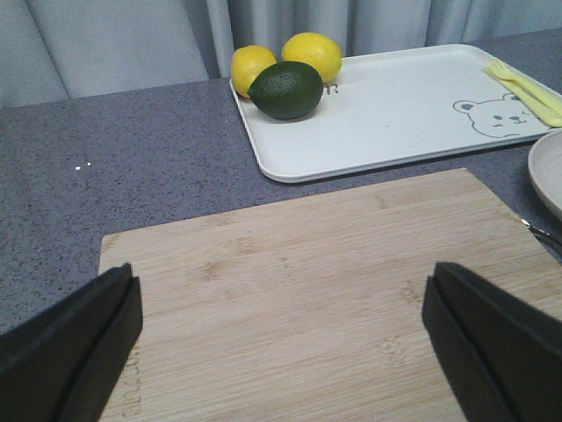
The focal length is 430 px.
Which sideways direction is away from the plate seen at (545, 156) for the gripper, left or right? left
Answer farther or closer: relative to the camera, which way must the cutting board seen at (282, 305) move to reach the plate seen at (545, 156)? farther
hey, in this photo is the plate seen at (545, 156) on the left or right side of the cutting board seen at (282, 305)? right
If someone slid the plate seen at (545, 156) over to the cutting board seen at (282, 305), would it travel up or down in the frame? down
